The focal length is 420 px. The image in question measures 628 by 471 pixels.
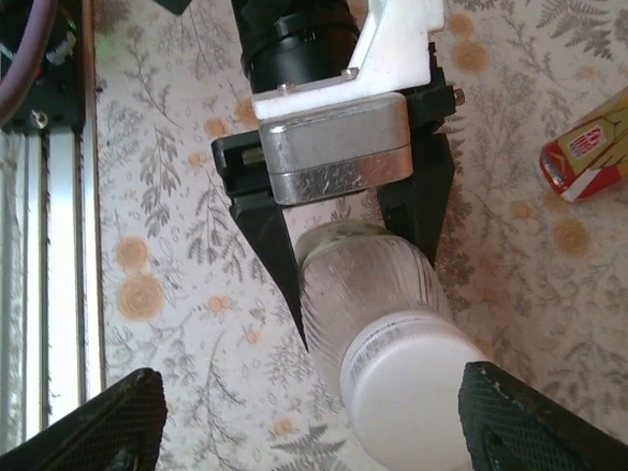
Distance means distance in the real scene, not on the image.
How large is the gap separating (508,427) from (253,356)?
0.978 ft

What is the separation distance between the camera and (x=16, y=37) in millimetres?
356

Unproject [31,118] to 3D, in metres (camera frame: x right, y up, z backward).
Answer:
(-0.258, 0.107, -0.375)

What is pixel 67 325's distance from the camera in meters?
0.34

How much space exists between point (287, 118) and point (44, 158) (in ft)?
1.21

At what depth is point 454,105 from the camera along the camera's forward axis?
12.4 cm

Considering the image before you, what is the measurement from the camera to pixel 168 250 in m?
0.37

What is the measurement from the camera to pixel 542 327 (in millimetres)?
379

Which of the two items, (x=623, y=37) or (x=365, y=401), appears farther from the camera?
(x=623, y=37)

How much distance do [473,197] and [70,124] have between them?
38.7 centimetres

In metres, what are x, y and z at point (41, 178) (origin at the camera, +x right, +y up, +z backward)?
(-0.249, 0.052, -0.374)

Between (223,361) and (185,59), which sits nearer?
(223,361)

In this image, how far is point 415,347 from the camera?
0.10 m

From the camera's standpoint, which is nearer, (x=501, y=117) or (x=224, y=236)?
(x=224, y=236)

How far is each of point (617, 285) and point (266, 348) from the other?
1.096ft

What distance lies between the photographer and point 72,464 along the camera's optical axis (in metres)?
0.06

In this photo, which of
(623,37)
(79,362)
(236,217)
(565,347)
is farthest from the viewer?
(623,37)

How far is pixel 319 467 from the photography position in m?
0.33

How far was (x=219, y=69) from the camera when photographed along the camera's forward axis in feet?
1.39

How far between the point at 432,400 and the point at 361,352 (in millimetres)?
21

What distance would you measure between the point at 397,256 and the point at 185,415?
0.849ft

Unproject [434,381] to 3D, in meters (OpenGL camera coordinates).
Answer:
(0.030, -0.037, -0.105)

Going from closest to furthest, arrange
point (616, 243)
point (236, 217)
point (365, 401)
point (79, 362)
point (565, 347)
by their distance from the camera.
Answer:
point (365, 401), point (236, 217), point (79, 362), point (565, 347), point (616, 243)
